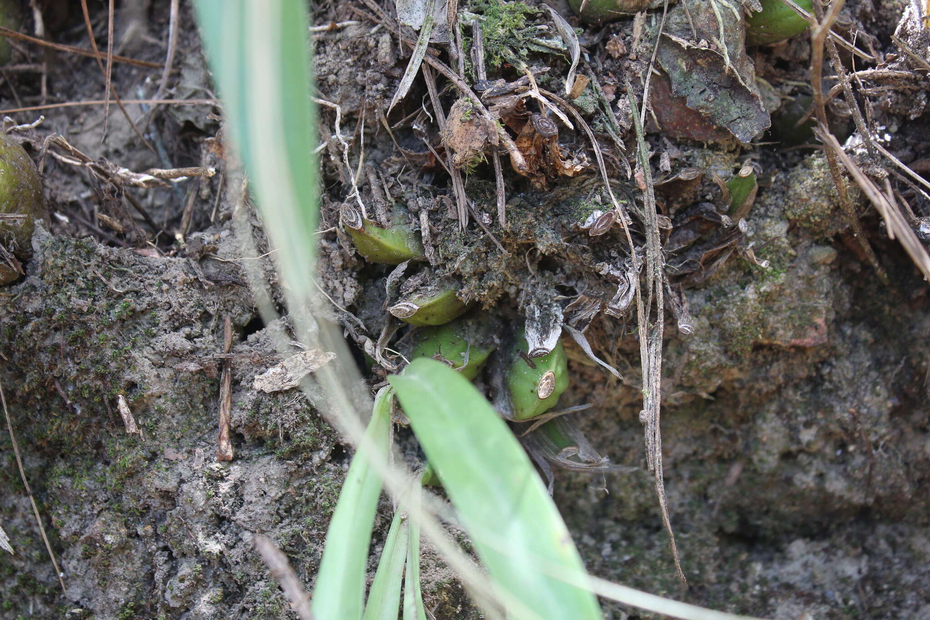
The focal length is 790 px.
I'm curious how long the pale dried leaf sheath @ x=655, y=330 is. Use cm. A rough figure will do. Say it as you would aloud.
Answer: twenty centimetres
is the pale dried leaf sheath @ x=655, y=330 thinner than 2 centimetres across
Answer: yes
